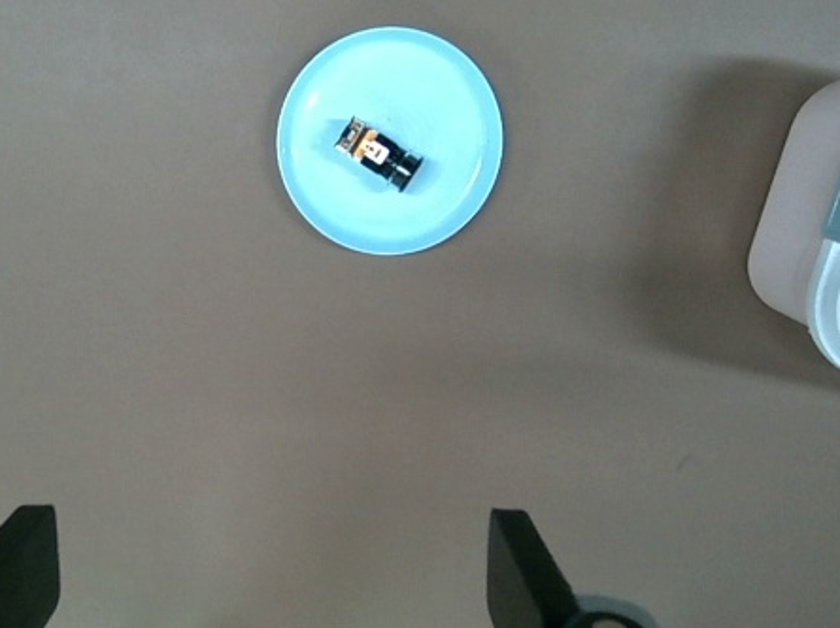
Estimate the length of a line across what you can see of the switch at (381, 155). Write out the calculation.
True size ≈ 6.6 cm
Endpoints: (345, 131), (412, 176)
Apparent size = √((412 − 345)² + (176 − 131)²) = 81 px
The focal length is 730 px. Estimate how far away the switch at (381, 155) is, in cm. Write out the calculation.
Distance = focal length × true size / apparent size = 730 × 6.6 / 81 = 59.5 cm
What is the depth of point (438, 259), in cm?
63.9
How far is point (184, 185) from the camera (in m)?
0.636
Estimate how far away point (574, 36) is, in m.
0.600
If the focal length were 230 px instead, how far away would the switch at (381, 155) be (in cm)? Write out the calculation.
Distance = focal length × true size / apparent size = 230 × 6.6 / 81 = 18.7 cm
